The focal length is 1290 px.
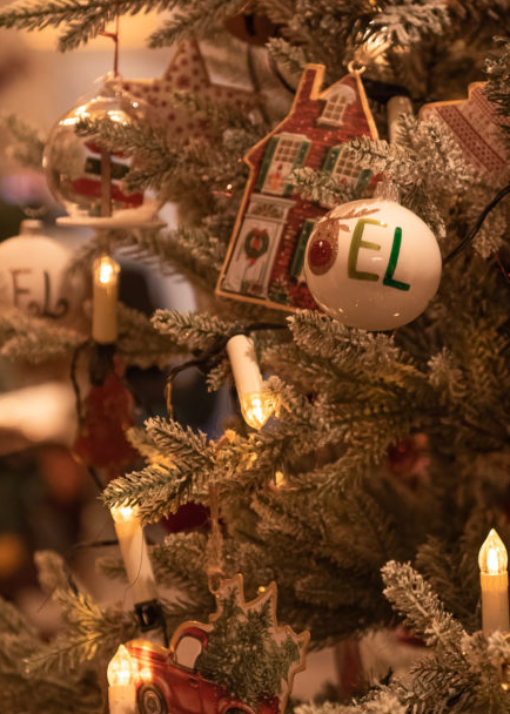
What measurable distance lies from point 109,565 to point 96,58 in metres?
4.75

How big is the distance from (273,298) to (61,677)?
1.42 feet

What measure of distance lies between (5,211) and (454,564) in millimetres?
3633

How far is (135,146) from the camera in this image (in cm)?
91

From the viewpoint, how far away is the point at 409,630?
2.95 feet

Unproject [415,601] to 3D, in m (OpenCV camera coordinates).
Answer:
(0.09, 0.13, 0.69)

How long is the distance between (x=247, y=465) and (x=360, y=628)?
236mm

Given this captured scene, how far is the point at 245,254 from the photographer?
848 mm

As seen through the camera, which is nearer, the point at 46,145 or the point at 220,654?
the point at 220,654

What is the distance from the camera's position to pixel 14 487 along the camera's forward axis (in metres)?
3.47

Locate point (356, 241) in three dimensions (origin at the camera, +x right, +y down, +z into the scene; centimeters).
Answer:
(5, -6, 68)

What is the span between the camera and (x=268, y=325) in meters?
0.84

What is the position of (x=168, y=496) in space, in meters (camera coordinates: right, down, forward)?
(-0.05, 0.08, 0.76)

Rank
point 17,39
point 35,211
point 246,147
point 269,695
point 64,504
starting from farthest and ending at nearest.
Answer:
point 17,39 → point 64,504 → point 35,211 → point 246,147 → point 269,695

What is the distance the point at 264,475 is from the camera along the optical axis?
0.79 metres

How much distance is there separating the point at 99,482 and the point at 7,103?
4.44 metres

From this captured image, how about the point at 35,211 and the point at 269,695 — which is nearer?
the point at 269,695

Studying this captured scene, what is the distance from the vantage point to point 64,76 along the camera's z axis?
17.7 feet

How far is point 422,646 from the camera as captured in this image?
44.1 inches

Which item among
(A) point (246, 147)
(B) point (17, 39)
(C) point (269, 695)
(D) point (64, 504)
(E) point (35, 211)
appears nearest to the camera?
(C) point (269, 695)

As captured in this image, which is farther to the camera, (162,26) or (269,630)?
(162,26)

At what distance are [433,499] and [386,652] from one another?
0.55 ft

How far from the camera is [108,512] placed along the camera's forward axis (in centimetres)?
88
